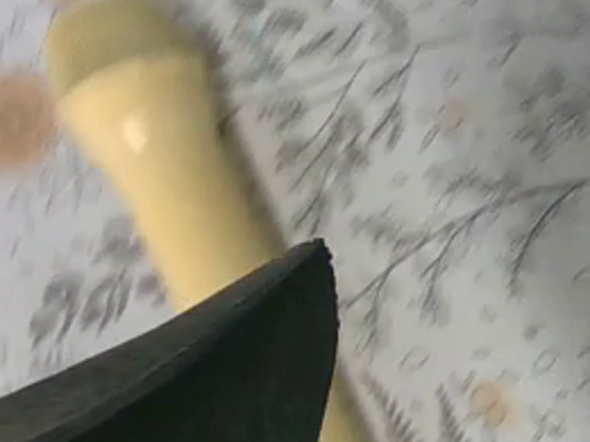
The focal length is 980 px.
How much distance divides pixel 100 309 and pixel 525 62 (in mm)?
183

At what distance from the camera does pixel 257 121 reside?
0.361 m

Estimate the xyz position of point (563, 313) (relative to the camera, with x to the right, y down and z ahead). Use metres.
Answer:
(0.085, 0.031, 0.308)

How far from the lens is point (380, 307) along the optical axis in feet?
1.114

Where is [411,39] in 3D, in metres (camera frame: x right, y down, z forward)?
(0.039, -0.061, 0.332)

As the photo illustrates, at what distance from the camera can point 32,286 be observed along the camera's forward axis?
409mm

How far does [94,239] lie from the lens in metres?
0.395

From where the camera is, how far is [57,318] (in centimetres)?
40.3

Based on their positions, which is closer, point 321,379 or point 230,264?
point 321,379

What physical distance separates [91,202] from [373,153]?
0.114 metres

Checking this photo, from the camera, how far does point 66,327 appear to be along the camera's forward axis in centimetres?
40.1

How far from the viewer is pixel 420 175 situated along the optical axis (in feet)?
1.087

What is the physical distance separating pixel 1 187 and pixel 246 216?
0.394 ft

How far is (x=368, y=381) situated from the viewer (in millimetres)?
342

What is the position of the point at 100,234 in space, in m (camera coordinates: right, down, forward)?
(-0.068, 0.004, 0.394)

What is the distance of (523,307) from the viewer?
0.315 metres

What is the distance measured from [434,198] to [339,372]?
0.069 m

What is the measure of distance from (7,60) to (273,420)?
0.318 m

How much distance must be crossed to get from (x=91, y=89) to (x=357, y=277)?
10.4 centimetres
